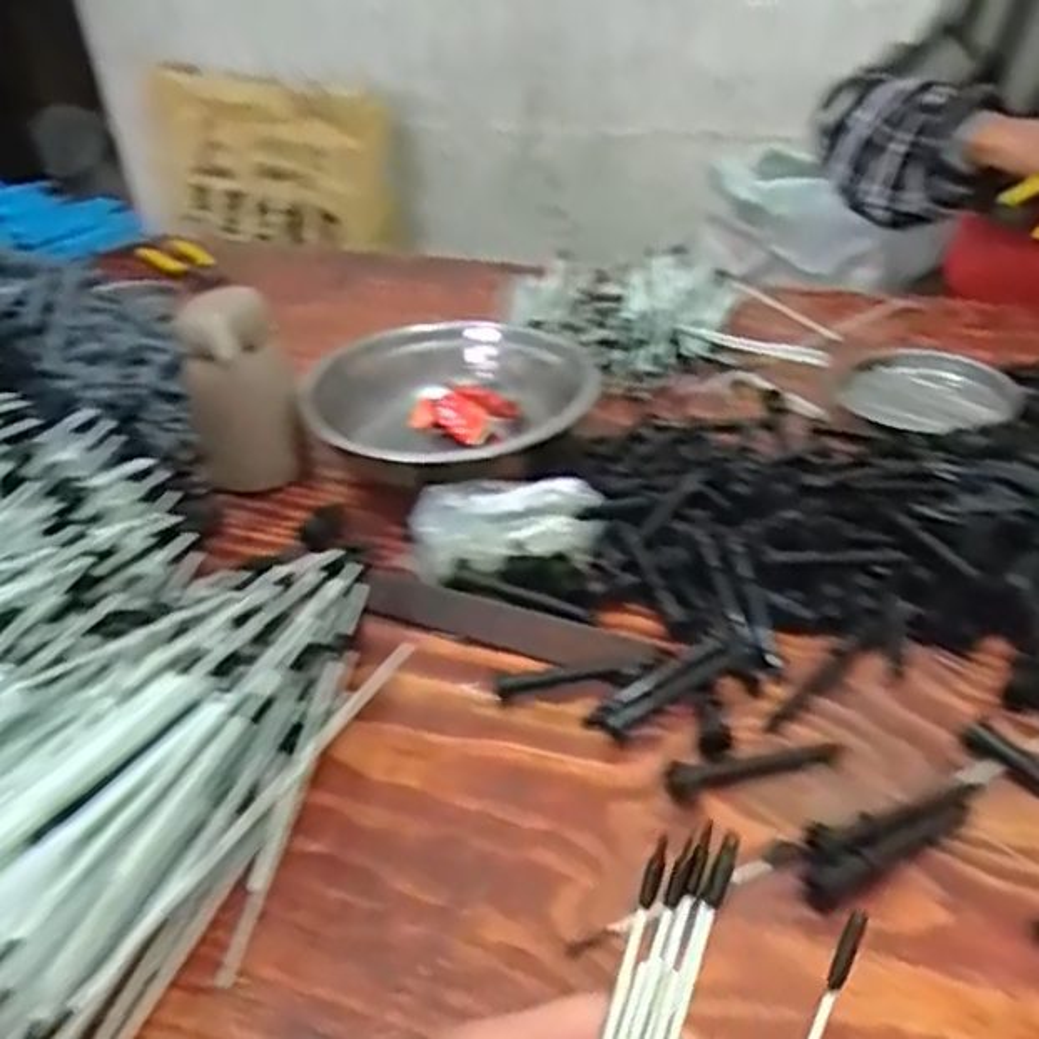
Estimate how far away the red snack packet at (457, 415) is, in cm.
80.1
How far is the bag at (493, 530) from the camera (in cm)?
63.8
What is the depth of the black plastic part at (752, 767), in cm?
49.9
